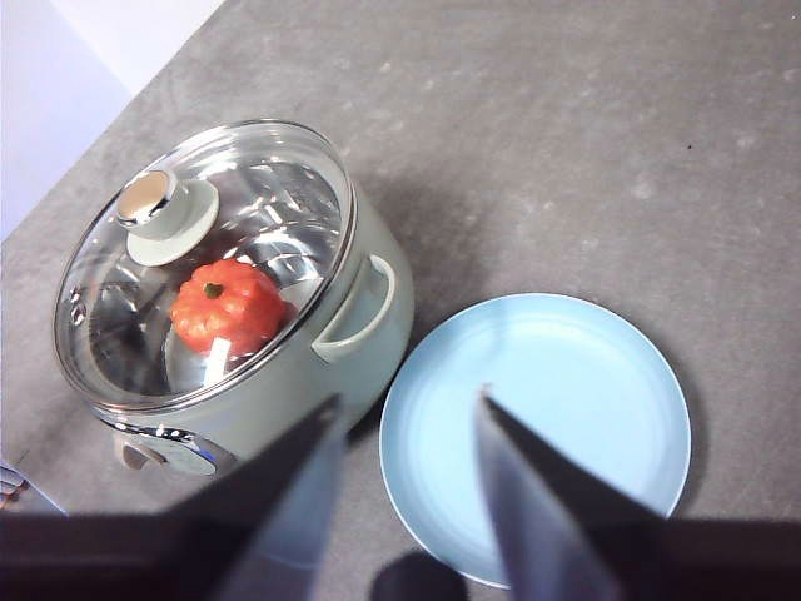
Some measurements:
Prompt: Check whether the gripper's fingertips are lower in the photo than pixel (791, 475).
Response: No.

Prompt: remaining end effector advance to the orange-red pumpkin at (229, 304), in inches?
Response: 10.2 in along the approach axis.

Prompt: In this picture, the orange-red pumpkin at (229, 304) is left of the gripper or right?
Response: Left, I think.

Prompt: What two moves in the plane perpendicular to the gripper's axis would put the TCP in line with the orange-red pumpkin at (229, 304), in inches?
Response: It's 5.1 in to the left and 3.1 in down in the gripper's frame.

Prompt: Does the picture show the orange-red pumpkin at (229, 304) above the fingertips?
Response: Yes.

